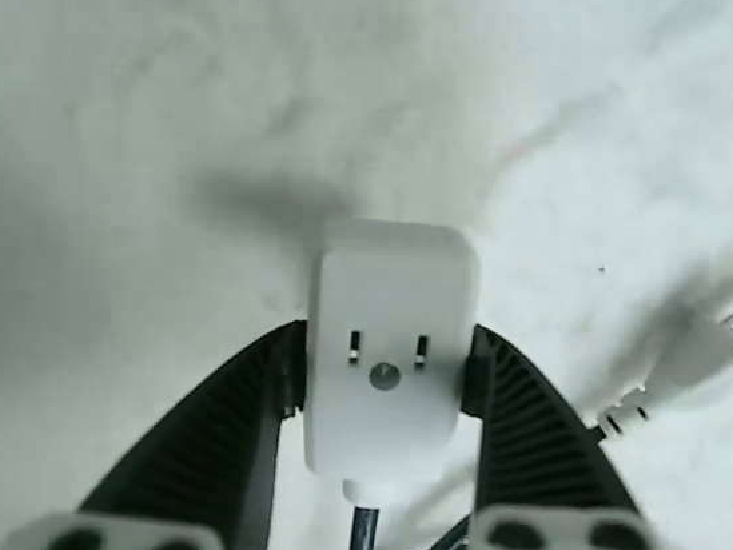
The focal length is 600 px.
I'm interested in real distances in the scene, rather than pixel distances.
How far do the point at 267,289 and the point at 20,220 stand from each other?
5.9 centimetres

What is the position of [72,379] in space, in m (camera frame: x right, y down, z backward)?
(-0.073, 0.026, -0.152)

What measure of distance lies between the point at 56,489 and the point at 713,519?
0.182m

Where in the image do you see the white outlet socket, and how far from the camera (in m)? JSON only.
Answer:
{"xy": [387, 303], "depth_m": 0.115}

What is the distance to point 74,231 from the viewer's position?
14.2cm

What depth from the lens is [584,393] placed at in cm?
16.3

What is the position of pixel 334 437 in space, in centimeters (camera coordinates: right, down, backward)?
(-0.7, 3.3, -12.5)

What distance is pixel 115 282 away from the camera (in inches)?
5.75

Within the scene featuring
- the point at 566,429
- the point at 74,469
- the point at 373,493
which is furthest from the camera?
the point at 74,469

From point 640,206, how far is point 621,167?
11 millimetres

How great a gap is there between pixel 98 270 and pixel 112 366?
2.5 cm

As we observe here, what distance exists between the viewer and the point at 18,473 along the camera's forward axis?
158mm

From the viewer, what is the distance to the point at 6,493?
6.28 inches

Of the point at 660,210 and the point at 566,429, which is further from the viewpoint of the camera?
the point at 660,210

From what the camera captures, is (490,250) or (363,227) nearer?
(363,227)

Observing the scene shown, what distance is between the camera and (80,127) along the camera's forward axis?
137 mm

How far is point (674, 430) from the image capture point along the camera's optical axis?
0.168m

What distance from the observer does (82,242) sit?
143 mm
